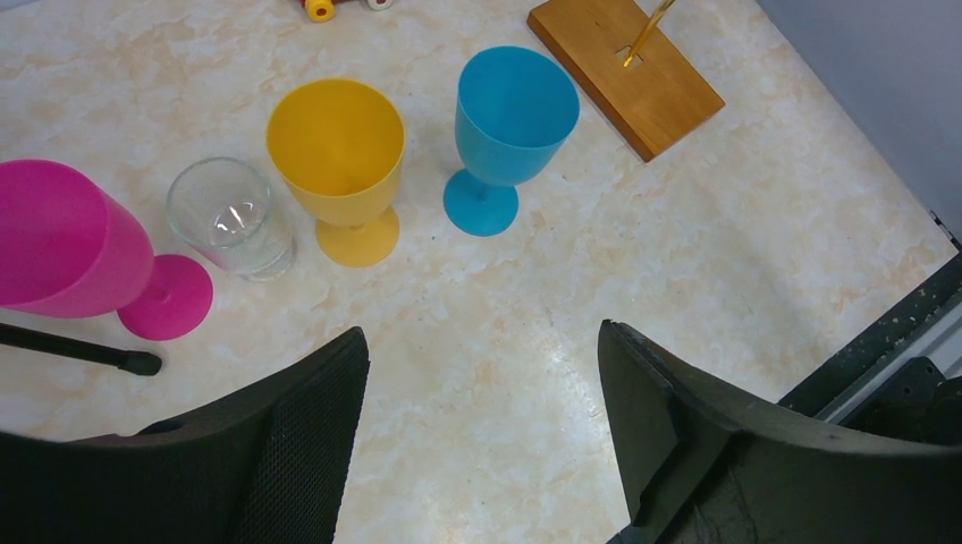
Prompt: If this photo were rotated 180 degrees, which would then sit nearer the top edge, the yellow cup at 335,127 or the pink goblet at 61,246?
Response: The pink goblet.

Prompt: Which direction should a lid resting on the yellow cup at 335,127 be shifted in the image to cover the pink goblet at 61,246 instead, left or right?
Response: Left.

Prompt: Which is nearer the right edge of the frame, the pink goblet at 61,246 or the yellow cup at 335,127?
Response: The yellow cup.

